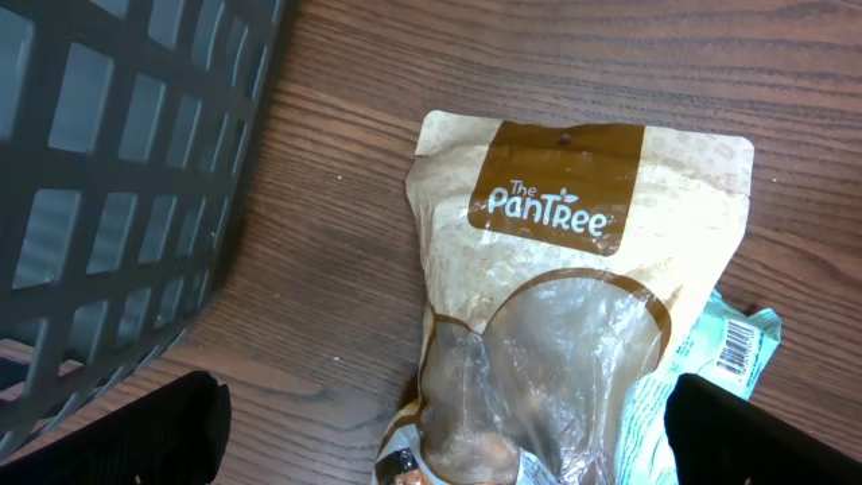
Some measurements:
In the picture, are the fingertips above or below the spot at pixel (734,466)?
Above.
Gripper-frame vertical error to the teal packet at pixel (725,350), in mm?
70 mm down.
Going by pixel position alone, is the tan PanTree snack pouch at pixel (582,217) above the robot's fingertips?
Yes.
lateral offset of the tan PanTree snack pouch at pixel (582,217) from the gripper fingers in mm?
67 mm to the right.
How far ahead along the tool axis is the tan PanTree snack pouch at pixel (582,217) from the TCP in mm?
109 mm.
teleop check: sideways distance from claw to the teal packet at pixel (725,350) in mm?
145 mm to the right.
